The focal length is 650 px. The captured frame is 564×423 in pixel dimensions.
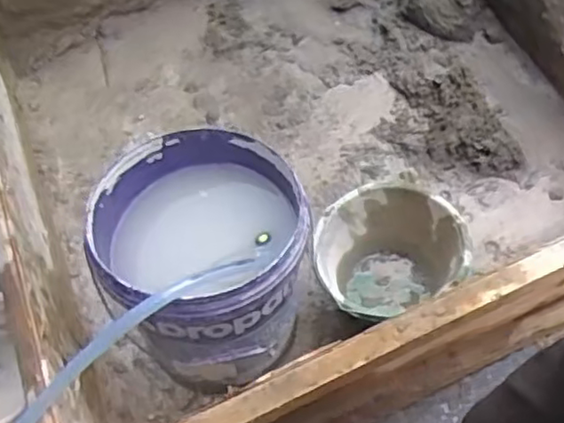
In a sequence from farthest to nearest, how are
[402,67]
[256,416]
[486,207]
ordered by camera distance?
[402,67]
[486,207]
[256,416]

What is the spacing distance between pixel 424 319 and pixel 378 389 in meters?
0.246

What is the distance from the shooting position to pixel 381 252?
1268 millimetres

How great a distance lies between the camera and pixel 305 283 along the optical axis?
1.234 metres

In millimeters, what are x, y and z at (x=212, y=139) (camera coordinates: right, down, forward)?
(-105, -112, 1030)

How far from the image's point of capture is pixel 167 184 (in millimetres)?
1045

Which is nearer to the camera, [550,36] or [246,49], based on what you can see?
[550,36]

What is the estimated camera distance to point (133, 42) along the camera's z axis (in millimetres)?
1609

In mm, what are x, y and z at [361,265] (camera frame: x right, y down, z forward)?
(159, 105, 1269)

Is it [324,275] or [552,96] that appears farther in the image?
[552,96]

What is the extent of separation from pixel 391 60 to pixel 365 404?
2.693 ft

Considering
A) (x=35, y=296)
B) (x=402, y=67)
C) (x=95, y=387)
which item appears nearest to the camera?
(x=35, y=296)

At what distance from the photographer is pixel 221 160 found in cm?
105.0

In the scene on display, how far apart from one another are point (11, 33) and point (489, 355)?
1256 millimetres

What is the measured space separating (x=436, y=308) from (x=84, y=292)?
692mm

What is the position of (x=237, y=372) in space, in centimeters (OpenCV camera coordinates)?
(-6.9, 26.3, 107.9)

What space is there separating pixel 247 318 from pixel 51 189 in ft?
2.090

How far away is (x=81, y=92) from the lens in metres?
1.540

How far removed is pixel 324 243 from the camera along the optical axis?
45.27 inches

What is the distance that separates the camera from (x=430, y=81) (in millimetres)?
1464

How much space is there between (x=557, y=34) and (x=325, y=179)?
62.1cm

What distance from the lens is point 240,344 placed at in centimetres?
99.6

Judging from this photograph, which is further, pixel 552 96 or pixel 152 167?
pixel 552 96
